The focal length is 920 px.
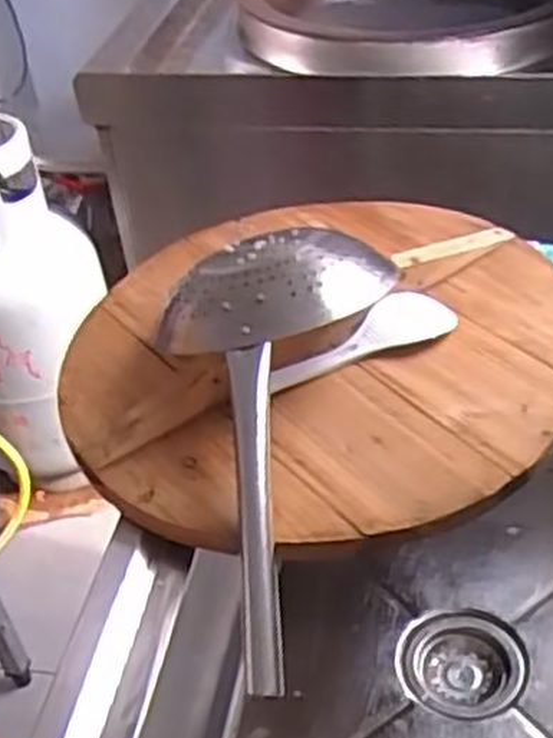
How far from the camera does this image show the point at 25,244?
1419 mm

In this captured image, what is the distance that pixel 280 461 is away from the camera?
66.7cm

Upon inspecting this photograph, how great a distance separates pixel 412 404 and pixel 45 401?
0.931m

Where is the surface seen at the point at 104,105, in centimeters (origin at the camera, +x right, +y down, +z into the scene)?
(-25.2, -38.7, 142.1)

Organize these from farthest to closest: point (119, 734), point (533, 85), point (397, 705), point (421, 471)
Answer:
point (533, 85) → point (397, 705) → point (421, 471) → point (119, 734)

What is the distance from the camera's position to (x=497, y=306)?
788mm

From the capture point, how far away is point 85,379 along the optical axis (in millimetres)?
781

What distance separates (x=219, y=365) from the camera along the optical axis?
69.4 centimetres

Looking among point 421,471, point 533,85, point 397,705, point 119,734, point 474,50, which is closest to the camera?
point 119,734

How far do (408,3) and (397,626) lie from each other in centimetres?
156.2

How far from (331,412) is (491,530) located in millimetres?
290

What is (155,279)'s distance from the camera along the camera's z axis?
859 millimetres

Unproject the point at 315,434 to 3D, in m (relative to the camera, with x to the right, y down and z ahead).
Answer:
(0.030, 0.051, 0.688)

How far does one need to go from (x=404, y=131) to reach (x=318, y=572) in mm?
748

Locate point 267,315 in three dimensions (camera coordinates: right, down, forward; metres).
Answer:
(-0.005, -0.038, 0.685)

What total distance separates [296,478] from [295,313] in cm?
12.3

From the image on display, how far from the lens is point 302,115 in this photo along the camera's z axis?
1.416 meters

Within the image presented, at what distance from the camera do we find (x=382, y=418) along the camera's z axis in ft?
2.264

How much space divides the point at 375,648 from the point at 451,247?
1.215ft

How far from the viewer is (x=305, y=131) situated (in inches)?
55.33

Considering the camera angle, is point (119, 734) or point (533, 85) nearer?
point (119, 734)

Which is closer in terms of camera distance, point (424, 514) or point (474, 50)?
point (424, 514)
